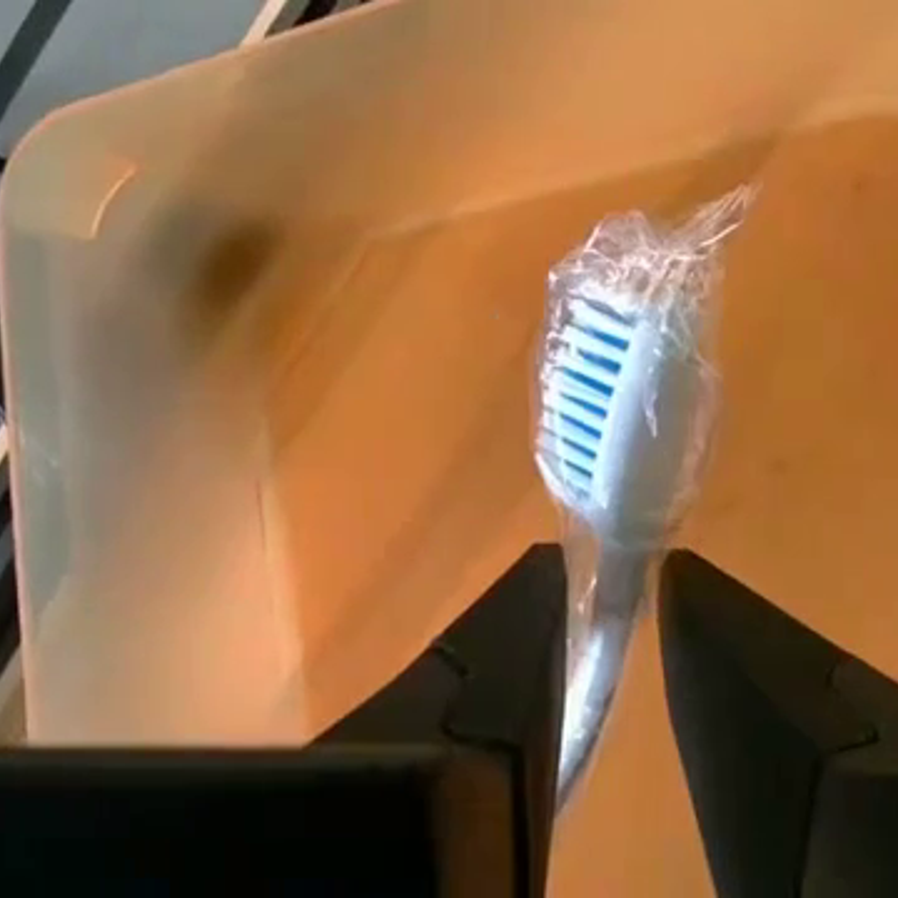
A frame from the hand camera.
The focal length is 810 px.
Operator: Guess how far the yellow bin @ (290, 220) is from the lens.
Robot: 198 millimeters
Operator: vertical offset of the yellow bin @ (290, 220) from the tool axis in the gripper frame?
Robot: Up 42 millimeters
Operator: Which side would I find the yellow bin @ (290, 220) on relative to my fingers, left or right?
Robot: Left
